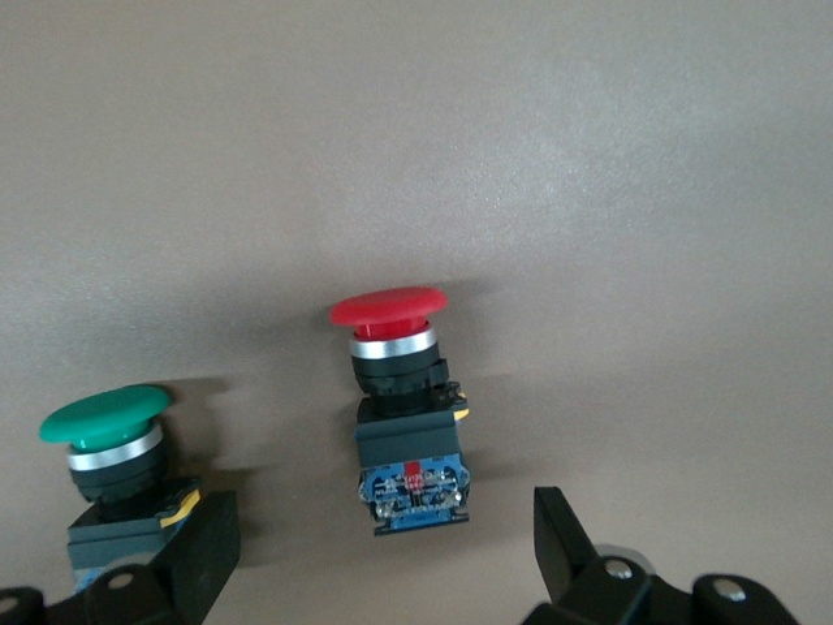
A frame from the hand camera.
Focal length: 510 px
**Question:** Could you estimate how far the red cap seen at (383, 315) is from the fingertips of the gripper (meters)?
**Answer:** 0.060 m

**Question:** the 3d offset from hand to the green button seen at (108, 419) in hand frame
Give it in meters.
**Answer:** Left: 0.090 m, up: 0.026 m, forward: 0.002 m

